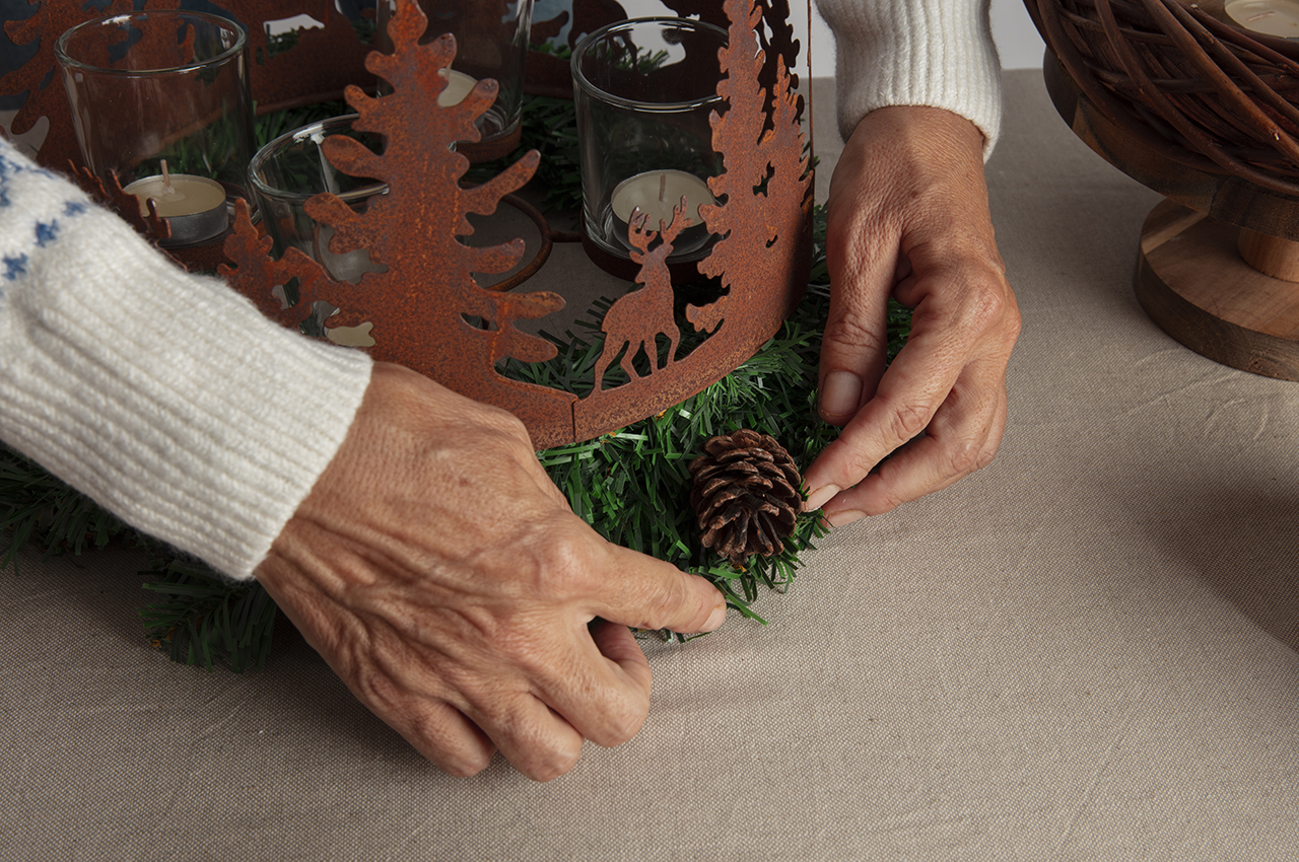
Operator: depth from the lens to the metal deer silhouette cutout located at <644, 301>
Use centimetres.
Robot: approx. 43.9 cm
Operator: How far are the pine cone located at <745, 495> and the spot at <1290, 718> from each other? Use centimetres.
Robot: approx. 18.3 cm
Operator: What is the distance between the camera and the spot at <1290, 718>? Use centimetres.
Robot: approx. 46.4 cm
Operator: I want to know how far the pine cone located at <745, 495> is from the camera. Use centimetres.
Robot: approx. 45.6 cm
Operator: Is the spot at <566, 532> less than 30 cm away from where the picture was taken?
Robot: no
